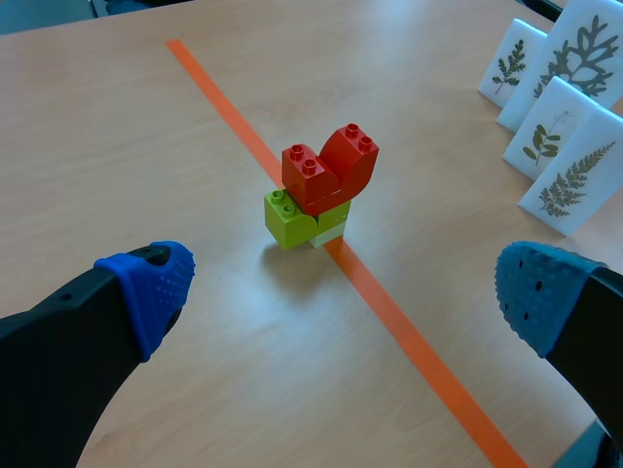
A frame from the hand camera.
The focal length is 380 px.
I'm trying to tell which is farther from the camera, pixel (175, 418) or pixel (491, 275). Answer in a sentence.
Between pixel (175, 418) and pixel (491, 275), the object deeper in the scene is pixel (491, 275).
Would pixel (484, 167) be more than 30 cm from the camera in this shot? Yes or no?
Yes
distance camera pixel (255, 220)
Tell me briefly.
Pixel (255, 220) appears at a camera distance of 34.4 cm.
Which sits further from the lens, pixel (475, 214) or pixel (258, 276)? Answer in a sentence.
From the camera's viewpoint, the farther of pixel (258, 276) and pixel (475, 214) is pixel (475, 214).
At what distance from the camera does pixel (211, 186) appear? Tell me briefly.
The scene depth at pixel (211, 186) is 36.2 cm.
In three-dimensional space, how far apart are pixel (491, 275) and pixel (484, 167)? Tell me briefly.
From pixel (491, 275) to pixel (484, 167) it is 13.8 cm.
